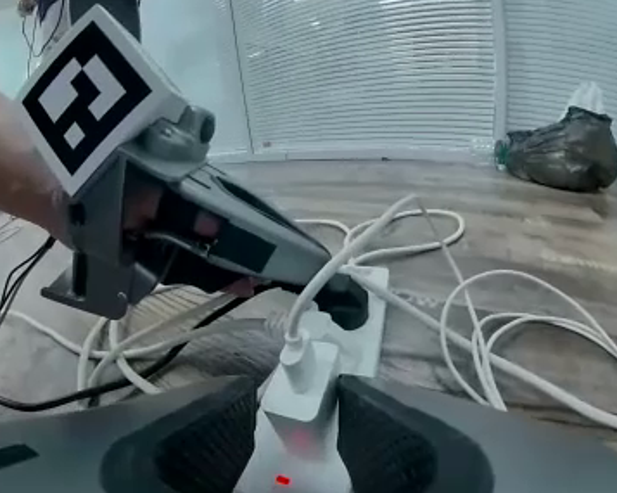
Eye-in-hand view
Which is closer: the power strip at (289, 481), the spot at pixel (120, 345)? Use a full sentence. Of the spot at pixel (120, 345) and the power strip at (289, 481), the one nearer the lens is the power strip at (289, 481).
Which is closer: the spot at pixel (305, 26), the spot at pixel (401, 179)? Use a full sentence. Of the spot at pixel (305, 26) and the spot at pixel (401, 179), the lower depth value goes to the spot at pixel (401, 179).
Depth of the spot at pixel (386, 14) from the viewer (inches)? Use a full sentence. The distance between the camera and the spot at pixel (386, 14) comes out to 29.4 inches.
